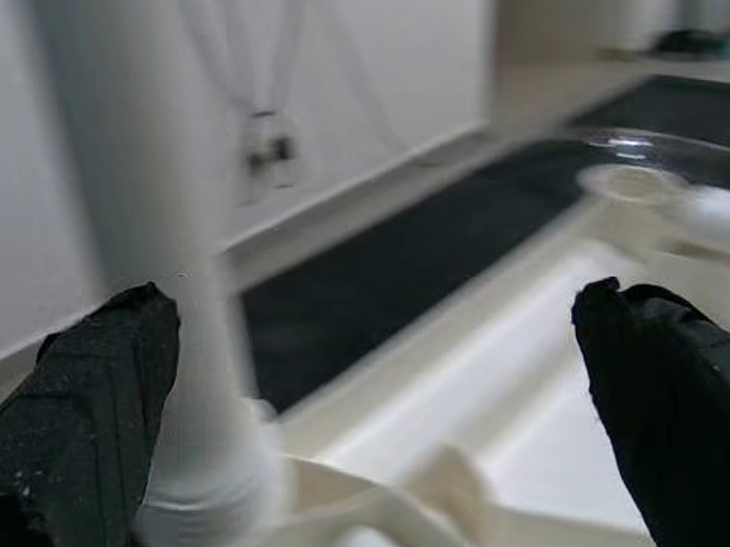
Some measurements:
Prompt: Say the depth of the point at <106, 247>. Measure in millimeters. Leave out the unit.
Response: 144

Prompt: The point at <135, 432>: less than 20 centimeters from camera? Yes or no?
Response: yes

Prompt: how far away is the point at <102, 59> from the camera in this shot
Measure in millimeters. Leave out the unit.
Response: 119

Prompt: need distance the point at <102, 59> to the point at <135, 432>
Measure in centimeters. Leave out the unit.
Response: 8.0

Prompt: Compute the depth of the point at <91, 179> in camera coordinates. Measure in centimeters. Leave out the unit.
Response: 13.3

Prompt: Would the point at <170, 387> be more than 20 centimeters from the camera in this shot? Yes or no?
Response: no

